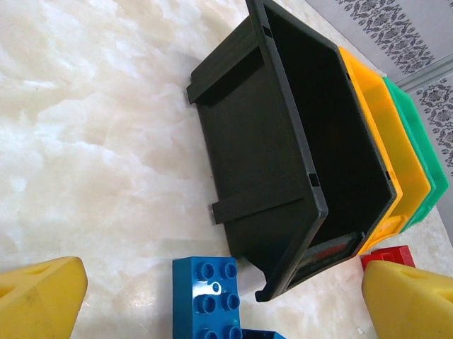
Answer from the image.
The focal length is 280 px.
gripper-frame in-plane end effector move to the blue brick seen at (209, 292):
Left by 0.8 cm, down by 4.9 cm
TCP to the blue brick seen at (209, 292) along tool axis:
3.4 cm
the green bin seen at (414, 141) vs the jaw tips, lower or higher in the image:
Higher
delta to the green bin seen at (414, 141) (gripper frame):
Right by 21.3 cm, down by 3.3 cm, forward by 22.4 cm
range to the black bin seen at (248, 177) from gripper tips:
8.6 cm
